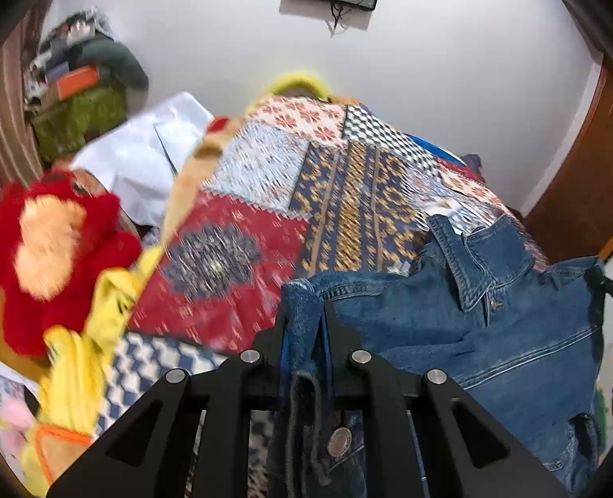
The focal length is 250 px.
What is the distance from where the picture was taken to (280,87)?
1022 millimetres

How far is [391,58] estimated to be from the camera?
895mm

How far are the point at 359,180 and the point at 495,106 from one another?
4.816ft

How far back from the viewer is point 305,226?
12.47 inches

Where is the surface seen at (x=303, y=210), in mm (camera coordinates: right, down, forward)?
(-4, -54, 340)

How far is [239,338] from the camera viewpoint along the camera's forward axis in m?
0.197

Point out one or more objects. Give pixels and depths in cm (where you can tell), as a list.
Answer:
- patchwork bedspread (346, 178): 37.8 cm
- denim jacket (486, 321)

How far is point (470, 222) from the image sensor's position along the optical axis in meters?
0.319

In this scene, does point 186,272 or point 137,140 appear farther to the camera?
point 137,140

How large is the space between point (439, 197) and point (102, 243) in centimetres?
55.3

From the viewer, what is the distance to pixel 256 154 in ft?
1.140

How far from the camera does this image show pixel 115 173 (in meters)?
0.338

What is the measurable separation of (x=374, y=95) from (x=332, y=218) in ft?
3.688

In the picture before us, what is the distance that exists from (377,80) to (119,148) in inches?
46.36

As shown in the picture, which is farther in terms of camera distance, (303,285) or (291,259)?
(291,259)

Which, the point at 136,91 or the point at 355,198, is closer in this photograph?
the point at 355,198

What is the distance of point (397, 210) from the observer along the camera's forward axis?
338 millimetres

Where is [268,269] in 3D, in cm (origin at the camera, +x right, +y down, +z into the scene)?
(-3.9, 2.1, 24.4)
